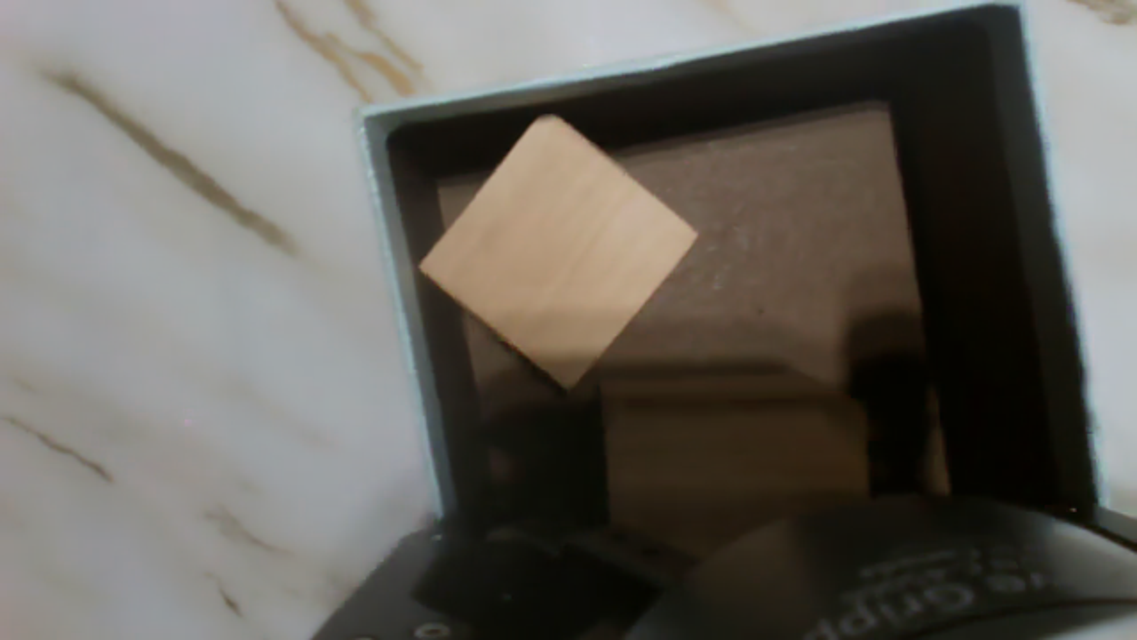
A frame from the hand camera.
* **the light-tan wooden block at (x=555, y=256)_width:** 1.9 inches
